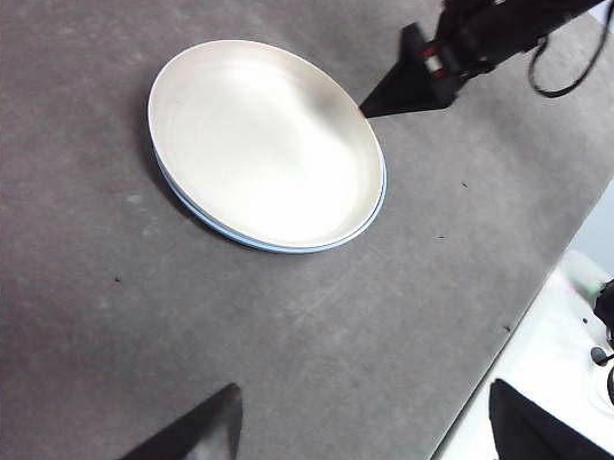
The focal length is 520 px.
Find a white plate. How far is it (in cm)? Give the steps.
Location: (269, 150)
Opposite edges: (174, 57), (353, 236)
Size in the image = sqrt((353 - 174)**2 + (236 - 57)**2) = 253 px
Physical size ~ 21.4 cm
Depth = focal length * physical size / size in the image = 520 * 21.4 / 253 = 44.0 cm
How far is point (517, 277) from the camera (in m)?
0.520
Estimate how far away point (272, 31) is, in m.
0.548
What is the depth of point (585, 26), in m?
0.830
